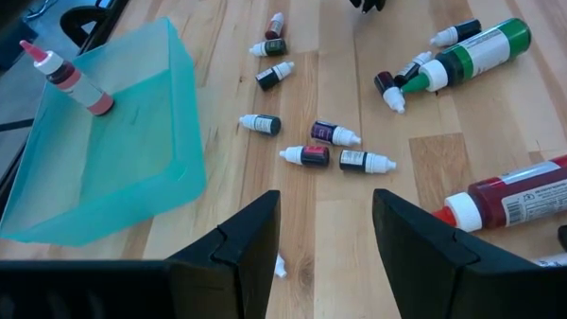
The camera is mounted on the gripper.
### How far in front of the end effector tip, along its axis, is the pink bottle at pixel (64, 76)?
Looks like 29.0 cm.

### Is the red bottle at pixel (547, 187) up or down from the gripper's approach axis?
It's down.

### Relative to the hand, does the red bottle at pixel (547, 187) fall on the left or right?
The red bottle at pixel (547, 187)? right.

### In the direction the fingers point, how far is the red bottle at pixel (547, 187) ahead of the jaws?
Roughly 8.5 cm.

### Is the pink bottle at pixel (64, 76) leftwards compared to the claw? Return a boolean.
True

